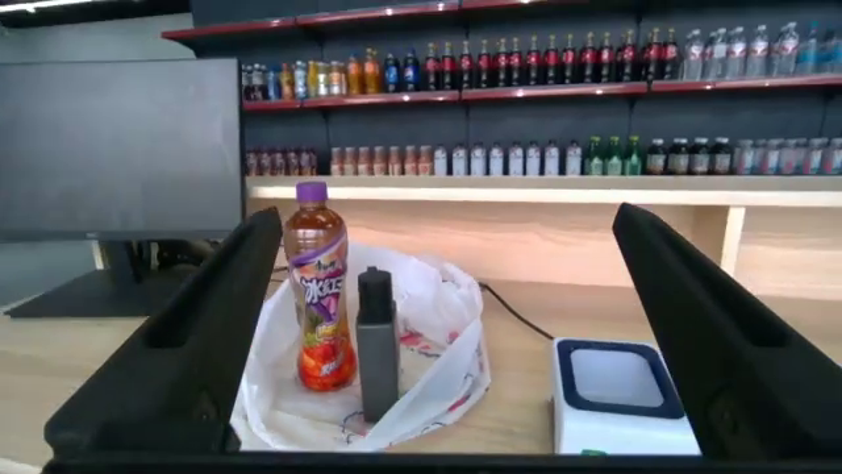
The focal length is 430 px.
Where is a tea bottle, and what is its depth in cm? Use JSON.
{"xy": [320, 310], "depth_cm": 42.0}
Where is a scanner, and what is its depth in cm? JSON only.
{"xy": [613, 389], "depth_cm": 33.9}
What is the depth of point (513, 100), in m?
1.843
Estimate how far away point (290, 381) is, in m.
0.460
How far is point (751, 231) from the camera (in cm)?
61.5
